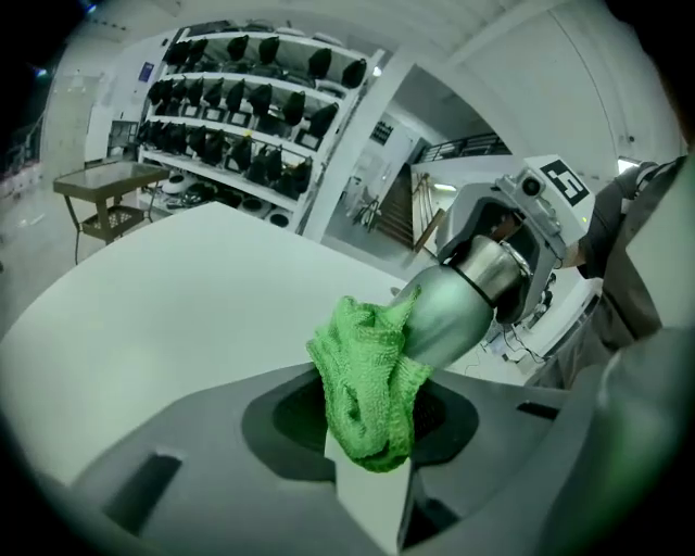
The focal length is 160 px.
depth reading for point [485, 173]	261 cm.
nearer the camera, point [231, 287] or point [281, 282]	Point [231, 287].
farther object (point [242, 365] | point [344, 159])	Point [344, 159].
